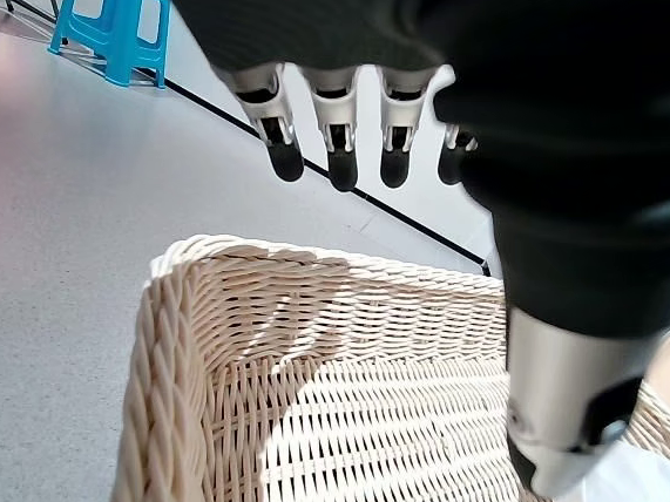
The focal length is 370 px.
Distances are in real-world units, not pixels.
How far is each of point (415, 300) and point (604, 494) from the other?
157 mm

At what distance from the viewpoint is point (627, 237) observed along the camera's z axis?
48mm

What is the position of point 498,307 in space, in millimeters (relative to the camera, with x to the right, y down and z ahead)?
(127, 45, 279)

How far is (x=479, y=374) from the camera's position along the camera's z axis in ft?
0.948

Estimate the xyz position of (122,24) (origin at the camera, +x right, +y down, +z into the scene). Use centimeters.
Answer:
(-68.4, -72.9, 128.3)

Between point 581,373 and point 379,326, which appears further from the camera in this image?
point 379,326

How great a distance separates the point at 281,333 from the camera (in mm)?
210

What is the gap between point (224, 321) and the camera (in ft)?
0.609

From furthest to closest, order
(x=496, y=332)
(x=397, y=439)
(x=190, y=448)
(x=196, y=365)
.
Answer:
(x=496, y=332) > (x=397, y=439) > (x=196, y=365) > (x=190, y=448)

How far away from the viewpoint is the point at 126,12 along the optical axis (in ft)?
4.184

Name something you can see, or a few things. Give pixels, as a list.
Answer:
- blue plastic stool (113, 33)
- grey floor (61, 204)

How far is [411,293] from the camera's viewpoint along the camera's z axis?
235mm

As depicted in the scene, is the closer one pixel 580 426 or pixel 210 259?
pixel 580 426

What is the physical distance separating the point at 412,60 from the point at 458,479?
23.1 centimetres

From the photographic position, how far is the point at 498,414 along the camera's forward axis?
26.5 cm

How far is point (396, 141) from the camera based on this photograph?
16.9 cm

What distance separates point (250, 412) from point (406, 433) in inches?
3.93
